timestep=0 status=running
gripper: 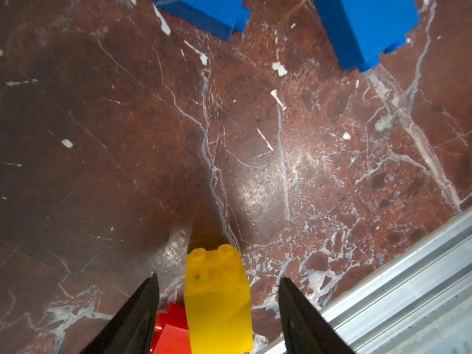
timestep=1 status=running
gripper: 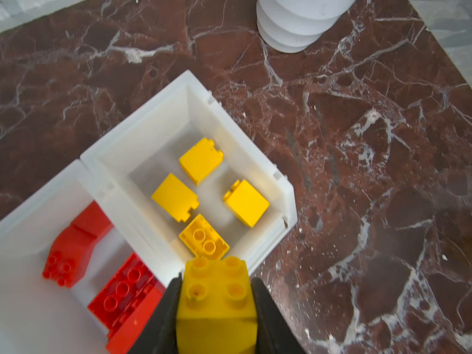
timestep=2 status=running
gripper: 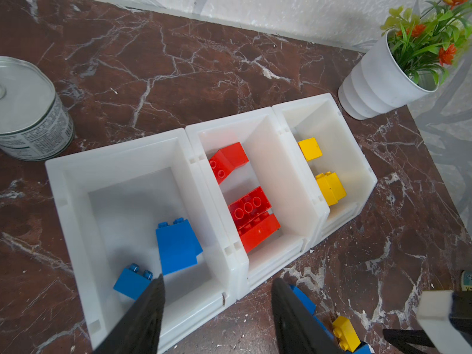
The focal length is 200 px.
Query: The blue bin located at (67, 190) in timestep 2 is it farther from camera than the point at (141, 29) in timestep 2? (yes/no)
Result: no
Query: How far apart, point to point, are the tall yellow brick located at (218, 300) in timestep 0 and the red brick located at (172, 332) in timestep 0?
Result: Approximately 45 mm.
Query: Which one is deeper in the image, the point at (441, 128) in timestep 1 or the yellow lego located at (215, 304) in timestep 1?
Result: The point at (441, 128) in timestep 1 is the more distant one.
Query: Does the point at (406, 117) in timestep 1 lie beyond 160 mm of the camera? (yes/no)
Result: yes
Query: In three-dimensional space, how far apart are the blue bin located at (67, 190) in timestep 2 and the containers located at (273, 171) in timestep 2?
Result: approx 229 mm
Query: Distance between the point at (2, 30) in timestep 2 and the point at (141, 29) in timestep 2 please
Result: About 174 mm apart.
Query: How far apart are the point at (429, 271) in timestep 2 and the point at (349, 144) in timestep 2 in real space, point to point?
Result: Approximately 310 mm.
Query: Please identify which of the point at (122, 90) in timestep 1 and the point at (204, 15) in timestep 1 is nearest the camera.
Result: The point at (122, 90) in timestep 1 is nearer the lens.
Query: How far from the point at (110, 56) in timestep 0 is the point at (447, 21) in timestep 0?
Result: I'd say 186 mm.
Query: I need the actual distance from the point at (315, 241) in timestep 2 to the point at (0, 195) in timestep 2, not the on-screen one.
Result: approx 365 mm
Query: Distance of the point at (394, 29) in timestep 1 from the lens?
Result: It's roughly 339 mm from the lens.
